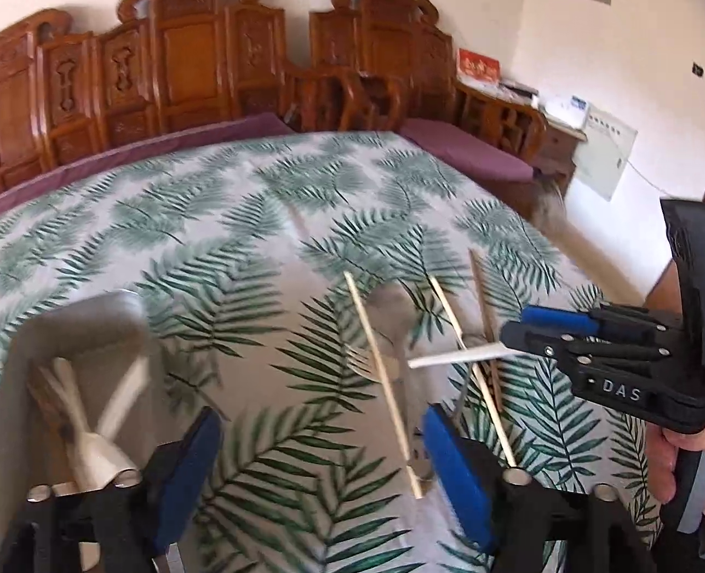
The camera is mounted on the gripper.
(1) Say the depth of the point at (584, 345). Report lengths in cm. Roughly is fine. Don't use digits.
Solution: fifteen centimetres
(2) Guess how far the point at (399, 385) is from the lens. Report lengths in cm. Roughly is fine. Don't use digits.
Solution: twenty-three centimetres
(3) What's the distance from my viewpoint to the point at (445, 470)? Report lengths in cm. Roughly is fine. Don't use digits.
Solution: nine centimetres
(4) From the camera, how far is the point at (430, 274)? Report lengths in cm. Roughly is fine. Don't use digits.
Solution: thirty-three centimetres
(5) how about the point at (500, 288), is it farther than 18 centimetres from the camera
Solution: yes
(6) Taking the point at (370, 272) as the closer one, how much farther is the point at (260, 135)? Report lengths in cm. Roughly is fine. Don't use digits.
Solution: sixty-two centimetres
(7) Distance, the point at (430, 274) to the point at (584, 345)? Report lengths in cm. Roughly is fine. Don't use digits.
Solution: twenty centimetres
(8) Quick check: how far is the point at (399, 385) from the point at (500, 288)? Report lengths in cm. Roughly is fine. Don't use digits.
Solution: eighteen centimetres
